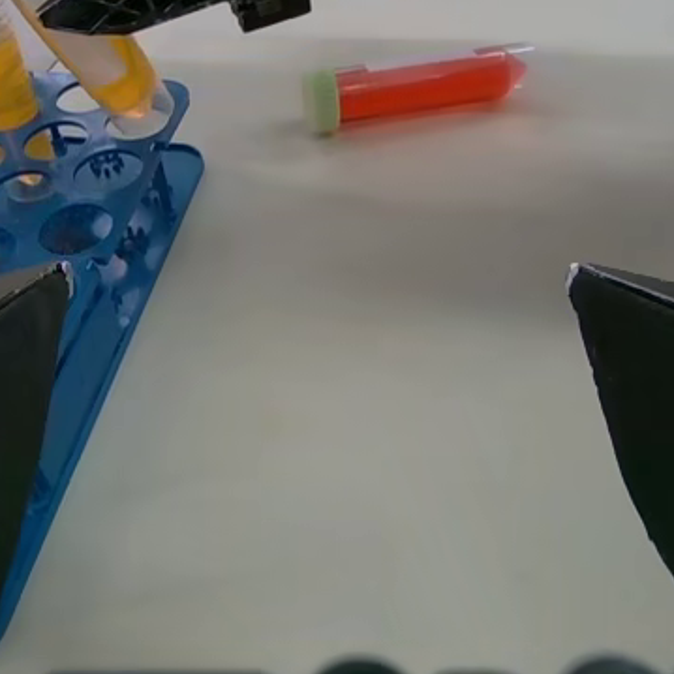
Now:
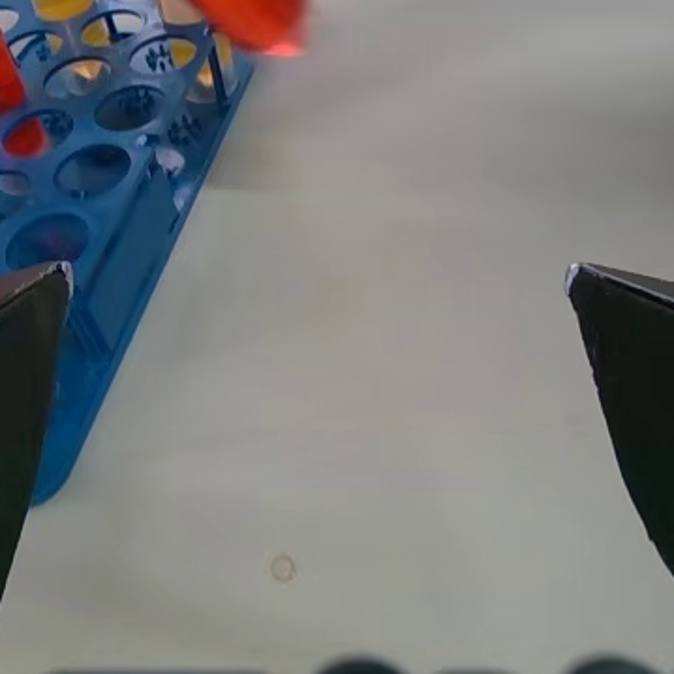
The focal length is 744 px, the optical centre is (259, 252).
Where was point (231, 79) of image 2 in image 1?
[177, 192]
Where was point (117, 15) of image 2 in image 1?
[62, 127]
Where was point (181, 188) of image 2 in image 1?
[126, 306]
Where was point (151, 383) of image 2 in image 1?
[95, 519]
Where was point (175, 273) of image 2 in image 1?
[120, 395]
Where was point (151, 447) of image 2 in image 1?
[95, 592]
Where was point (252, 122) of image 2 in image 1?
[198, 233]
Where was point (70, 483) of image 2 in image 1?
[7, 635]
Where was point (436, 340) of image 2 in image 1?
[388, 469]
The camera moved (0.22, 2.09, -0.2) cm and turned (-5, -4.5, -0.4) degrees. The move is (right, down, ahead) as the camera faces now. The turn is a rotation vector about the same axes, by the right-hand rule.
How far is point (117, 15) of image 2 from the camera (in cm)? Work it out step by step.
Match in image 1: (62, 127)
Lens distortion: small
With the camera's turn undone = (62, 127) rotated by (5, 4.5, 0.4) degrees = (121, 61)
Shift in y = 61 − 15 = 46 px
Pixels from centre = 61 − 252 = -191 px
Depth = (focal length × move down − pixels from centre × move ahead) / shift = (744 × 2.09 − (-191) × (-0.2)) / 46 = (1554.96 − 38.2) / 46 = 1516.76 / 46 = 33.0 cm
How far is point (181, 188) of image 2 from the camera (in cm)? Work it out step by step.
Match in image 1: (126, 306)
Lens distortion: small
With the camera's turn undone = (126, 306) rotated by (5, 4.5, 0.4) degrees = (186, 240)
Shift in y = 240 − 188 = 52 px
Pixels from centre = 240 − 252 = -12 px
Depth = (focal length × move down − pixels from centre × move ahead) / shift = (744 × 2.09 − (-12) × (-0.2)) / 52 = (1554.96 − 2.4) / 52 = 1552.56 / 52 = 29.9 cm
